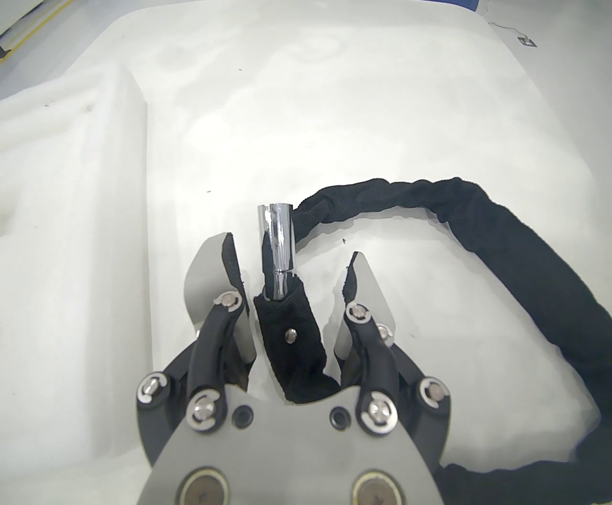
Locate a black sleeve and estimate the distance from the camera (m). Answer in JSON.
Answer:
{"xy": [290, 335], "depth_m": 0.114}

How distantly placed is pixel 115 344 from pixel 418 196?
0.646ft

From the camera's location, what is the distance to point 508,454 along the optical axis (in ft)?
0.337

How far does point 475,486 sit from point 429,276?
0.348 ft

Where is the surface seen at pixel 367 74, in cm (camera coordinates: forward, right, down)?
(23.9, 8.2, -19.8)

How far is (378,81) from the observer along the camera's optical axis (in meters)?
0.234

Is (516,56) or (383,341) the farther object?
(516,56)

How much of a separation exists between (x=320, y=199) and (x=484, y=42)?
14.37 inches

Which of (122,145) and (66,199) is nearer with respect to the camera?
(66,199)

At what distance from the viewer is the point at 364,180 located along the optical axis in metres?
0.179

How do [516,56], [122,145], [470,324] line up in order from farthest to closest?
[516,56]
[122,145]
[470,324]

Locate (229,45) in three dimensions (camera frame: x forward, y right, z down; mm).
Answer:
(277, -81, -270)

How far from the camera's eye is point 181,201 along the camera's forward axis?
0.178 metres

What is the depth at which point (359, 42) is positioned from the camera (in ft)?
0.881

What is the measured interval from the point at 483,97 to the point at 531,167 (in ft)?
0.322

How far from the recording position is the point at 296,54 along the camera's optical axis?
0.854ft

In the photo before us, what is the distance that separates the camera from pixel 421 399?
0.064 meters

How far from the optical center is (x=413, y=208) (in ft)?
0.543
